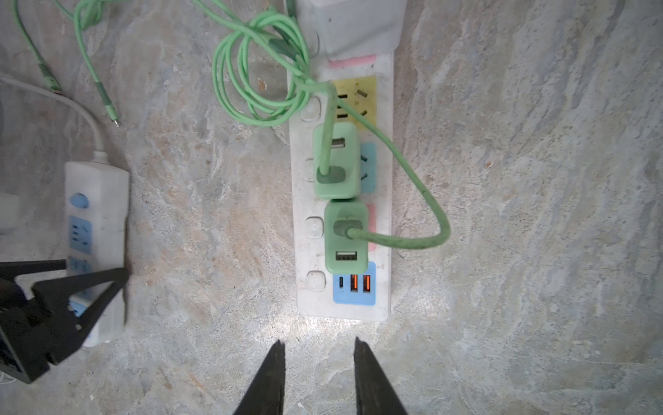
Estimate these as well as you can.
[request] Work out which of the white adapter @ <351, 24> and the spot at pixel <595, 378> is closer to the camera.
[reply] the white adapter @ <351, 24>
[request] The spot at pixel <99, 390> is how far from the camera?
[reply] roughly 0.32 m
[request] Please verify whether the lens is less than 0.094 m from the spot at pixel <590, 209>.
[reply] no
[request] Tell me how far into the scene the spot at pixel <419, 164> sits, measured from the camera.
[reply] roughly 0.20 m
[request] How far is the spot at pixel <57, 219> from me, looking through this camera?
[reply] roughly 0.29 m
